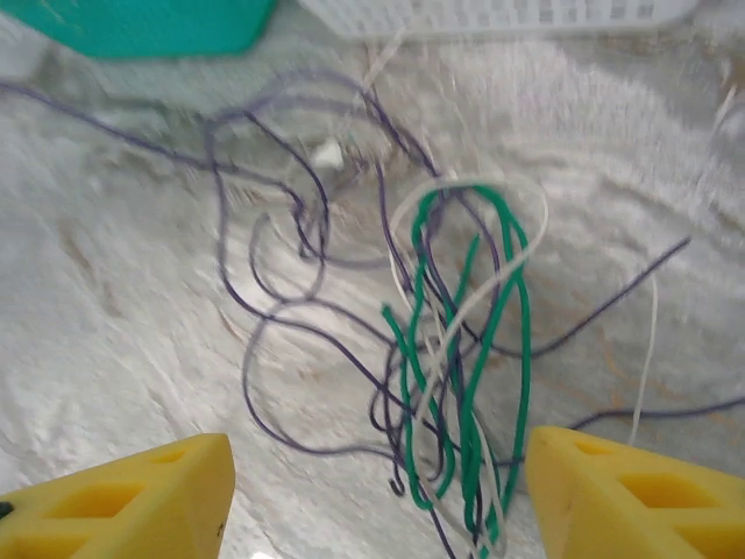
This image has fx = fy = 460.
Operator: Where would you grab the teal basket at (99, 28), its right or left side, to pull it in toward the middle of the image?
Robot: Right.
Operator: Would the teal basket at (99, 28) appear on the right or left if this photo were shown unmirrored?
Robot: Left.
